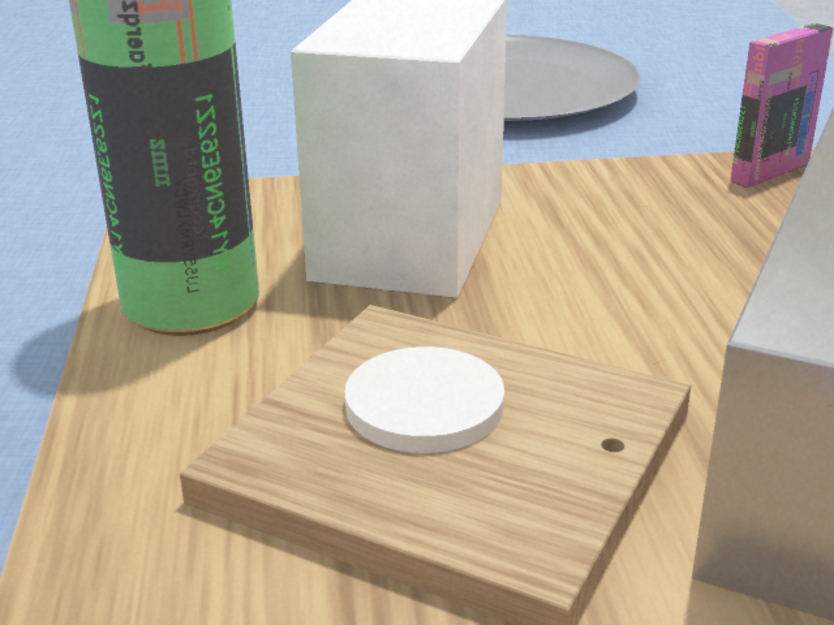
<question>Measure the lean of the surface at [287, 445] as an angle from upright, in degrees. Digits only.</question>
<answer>90</answer>
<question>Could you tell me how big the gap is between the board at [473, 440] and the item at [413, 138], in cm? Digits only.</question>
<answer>3.1</answer>
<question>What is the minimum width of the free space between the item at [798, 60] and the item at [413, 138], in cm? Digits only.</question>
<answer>11.3</answer>
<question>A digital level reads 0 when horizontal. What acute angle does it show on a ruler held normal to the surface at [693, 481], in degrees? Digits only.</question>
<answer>90</answer>
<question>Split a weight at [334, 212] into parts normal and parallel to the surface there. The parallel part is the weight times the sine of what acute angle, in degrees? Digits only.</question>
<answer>90</answer>
